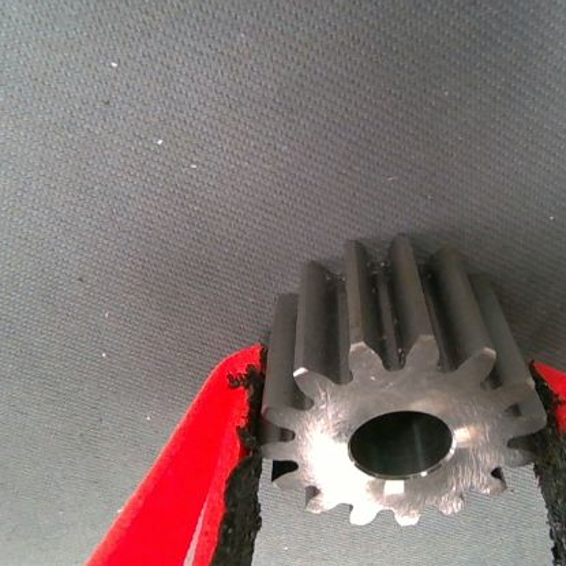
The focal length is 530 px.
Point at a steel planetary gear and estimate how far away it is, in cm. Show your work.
Pixel: (400, 401)
Edge pixels: (262, 439), (507, 330)
Size in the image = sqrt((507 - 262)^2 + (439 - 330)^2) = 268 px
Actual size ≈ 4.0 cm
Depth = focal length * actual size / size in the image = 530 * 4.0 / 268 = 7.9 cm
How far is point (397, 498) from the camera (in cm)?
8.4
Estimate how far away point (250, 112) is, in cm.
7.4
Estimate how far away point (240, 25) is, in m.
0.068
